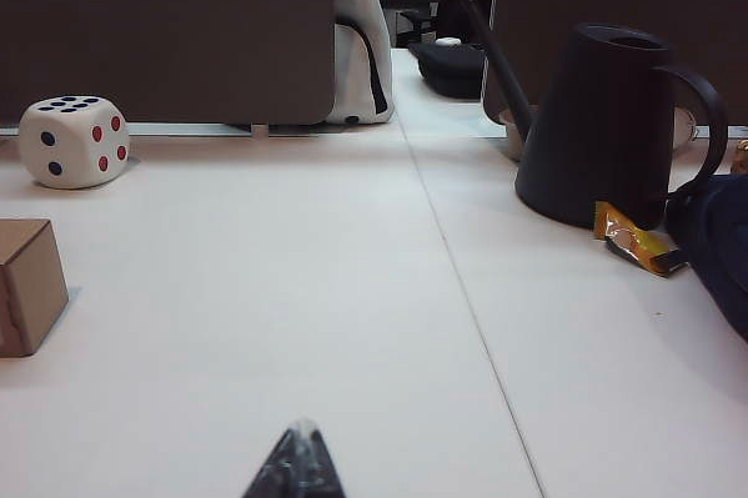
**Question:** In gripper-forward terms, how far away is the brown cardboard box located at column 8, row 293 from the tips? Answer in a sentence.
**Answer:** Looking down the gripper's axis, the fingertips are behind the brown cardboard box located at column 8, row 293 by 20.0 centimeters.

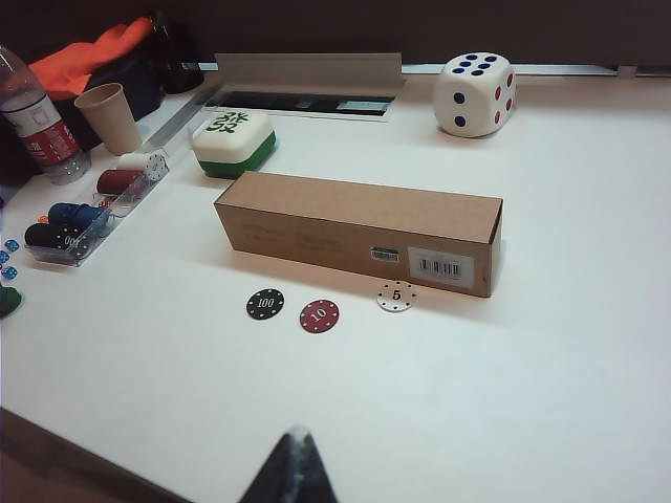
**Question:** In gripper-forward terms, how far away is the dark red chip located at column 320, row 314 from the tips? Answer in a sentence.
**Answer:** Looking down the gripper's axis, the fingertips are behind the dark red chip located at column 320, row 314 by 29.6 centimeters.

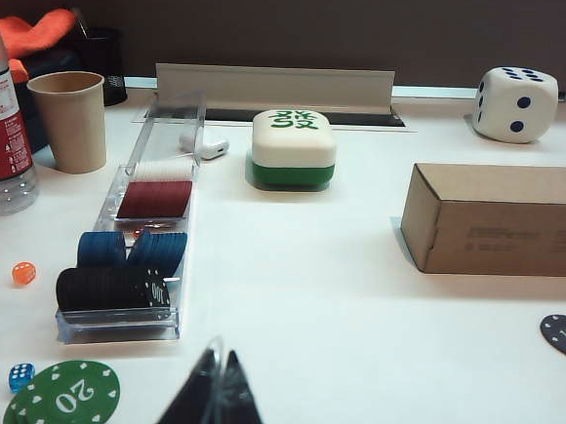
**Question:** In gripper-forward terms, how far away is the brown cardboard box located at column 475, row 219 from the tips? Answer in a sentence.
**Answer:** Looking down the gripper's axis, the fingertips are behind the brown cardboard box located at column 475, row 219 by 21.6 centimeters.

